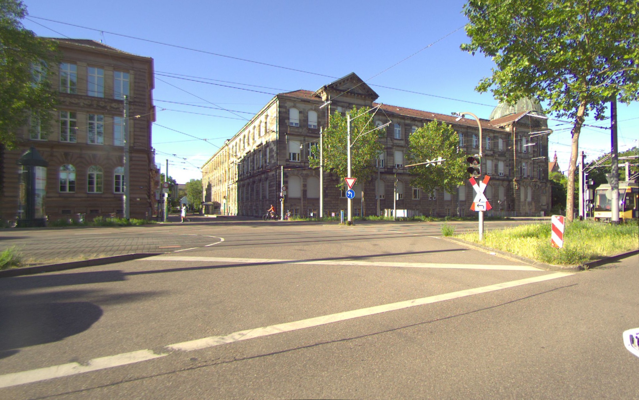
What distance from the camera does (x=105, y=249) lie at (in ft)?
30.3

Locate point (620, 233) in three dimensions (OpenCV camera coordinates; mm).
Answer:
(10580, 1044, 11625)

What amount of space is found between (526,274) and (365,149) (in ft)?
97.1

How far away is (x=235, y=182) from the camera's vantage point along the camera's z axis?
211 ft

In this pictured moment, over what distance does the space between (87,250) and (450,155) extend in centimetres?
4126

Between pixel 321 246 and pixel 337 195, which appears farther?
pixel 337 195

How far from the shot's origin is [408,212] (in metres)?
42.5

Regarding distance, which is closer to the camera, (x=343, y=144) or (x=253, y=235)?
(x=253, y=235)

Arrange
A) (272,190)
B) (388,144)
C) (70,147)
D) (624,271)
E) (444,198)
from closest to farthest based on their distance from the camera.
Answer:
(624,271) → (70,147) → (272,190) → (388,144) → (444,198)

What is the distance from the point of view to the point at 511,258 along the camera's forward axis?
8669 mm

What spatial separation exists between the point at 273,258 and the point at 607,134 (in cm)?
1923

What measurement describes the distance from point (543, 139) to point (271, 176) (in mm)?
59872

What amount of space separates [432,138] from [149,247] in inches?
1478

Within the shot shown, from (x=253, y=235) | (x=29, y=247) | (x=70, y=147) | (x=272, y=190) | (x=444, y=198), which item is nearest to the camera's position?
(x=29, y=247)

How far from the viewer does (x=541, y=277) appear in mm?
6685

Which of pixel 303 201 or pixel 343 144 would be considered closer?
pixel 343 144

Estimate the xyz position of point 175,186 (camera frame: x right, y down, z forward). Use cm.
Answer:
(-2021, -212, 4515)

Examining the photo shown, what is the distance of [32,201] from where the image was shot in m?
21.8

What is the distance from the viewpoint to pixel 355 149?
38.5 metres

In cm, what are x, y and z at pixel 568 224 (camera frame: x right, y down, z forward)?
(1009, 89, 1342)

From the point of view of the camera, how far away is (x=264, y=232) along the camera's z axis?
15.1m

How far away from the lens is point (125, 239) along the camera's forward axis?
39.0 ft

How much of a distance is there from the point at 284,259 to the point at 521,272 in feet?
17.8
